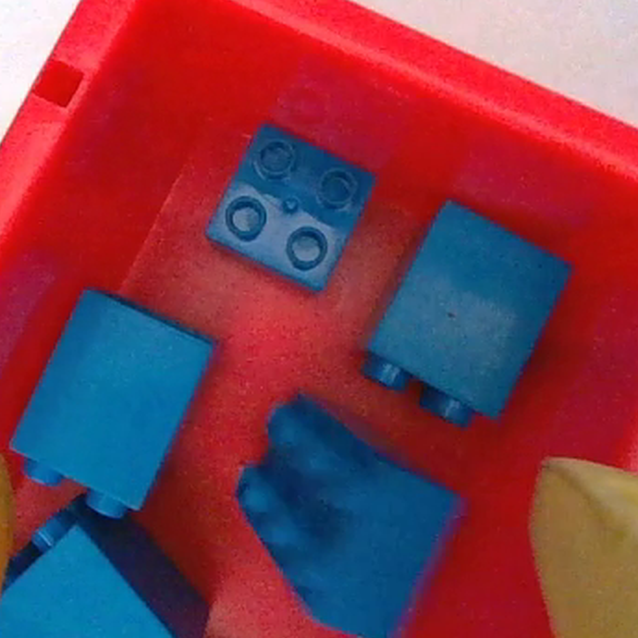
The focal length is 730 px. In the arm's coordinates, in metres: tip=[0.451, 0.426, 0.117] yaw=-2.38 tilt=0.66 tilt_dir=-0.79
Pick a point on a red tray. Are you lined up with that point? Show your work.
Red tray: pixel (93, 30)
Going straight down, the gripper lands at: (277, 442)
Gap right in the image ~ -0.031 m
Gap up in the image ~ 0.071 m
Image right, in the arm's axes = (cos(yaw), sin(yaw)) = (cos(-2.38), sin(-2.38)) = (-0.724, -0.690)
Image up, in the arm's axes = (-sin(yaw), cos(yaw)) = (0.690, -0.724)
Move = gap right * image right + gap up * image up = -0.031 * (-0.724, -0.690) + 0.071 * (0.690, -0.724) = (0.071, -0.030) m
Goal = tip + move = (0.451, 0.426) + (0.071, -0.030) = (0.522, 0.396) m
Distance to move = sqrt(0.071**2 + (-0.030)**2) = 0.077 m
Lined up (within 0.02 m)? 0.077 >= 0.02, so no
